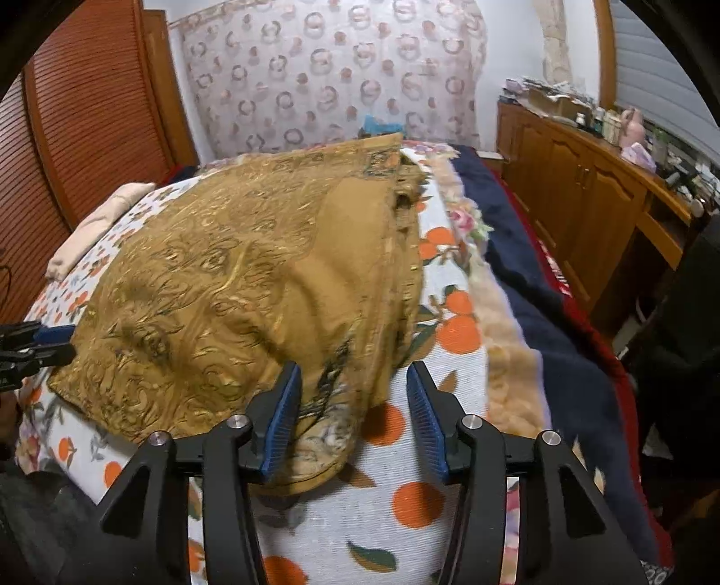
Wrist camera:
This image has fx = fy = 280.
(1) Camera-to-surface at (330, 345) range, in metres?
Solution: Around 0.114 m.
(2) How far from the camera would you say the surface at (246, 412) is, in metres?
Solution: Around 0.079 m.
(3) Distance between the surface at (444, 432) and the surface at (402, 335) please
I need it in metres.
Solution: Around 0.067 m.
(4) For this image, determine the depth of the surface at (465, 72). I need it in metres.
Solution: Around 1.350 m.
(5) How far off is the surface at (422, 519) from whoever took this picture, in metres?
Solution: Around 0.078 m.
